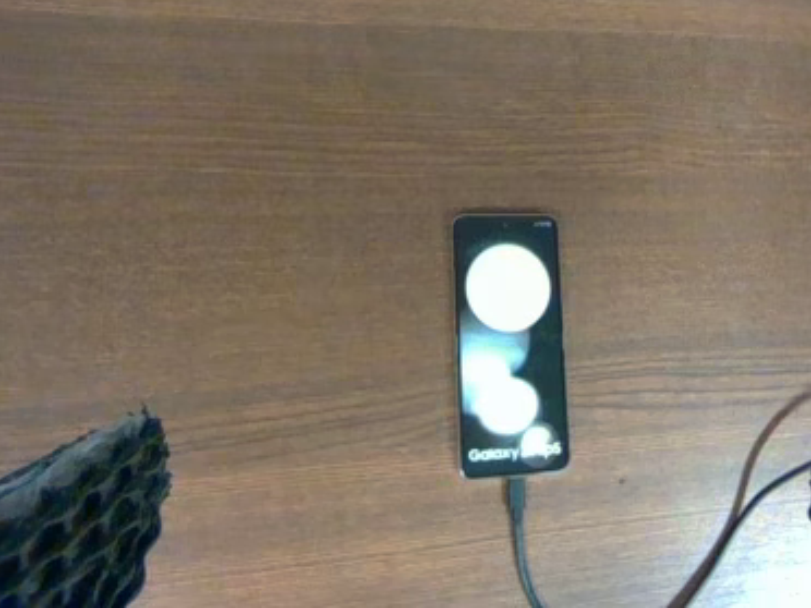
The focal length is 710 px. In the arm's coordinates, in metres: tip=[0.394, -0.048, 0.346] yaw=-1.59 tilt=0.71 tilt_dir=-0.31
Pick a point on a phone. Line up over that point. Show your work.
Phone: pixel (513, 402)
Spot straight below the gripper: (367, 393)
Offset right in the image ≈ 0.091 m
Offset up in the image ≈ -0.005 m
Image right, in the arm's axes = (cos(yaw), sin(yaw)) = (cos(-1.59), sin(-1.59)) = (-0.019, -1.000)
Image up, in the arm's axes = (-sin(yaw), cos(yaw)) = (1.000, -0.019)
Move = offset right × image right + offset up × image up = 0.091 × (-0.019, -1.000) + (-0.005) × (1.000, -0.019) = (-0.007, -0.091) m
Goal = tip + move = (0.394, -0.048) + (-0.007, -0.091) = (0.387, -0.139) m
Distance to move = √((-0.007)² + (-0.091)²) = 0.091 m
Lined up before moving (within 0.02 m)? 0.091 ≥ 0.02, so no
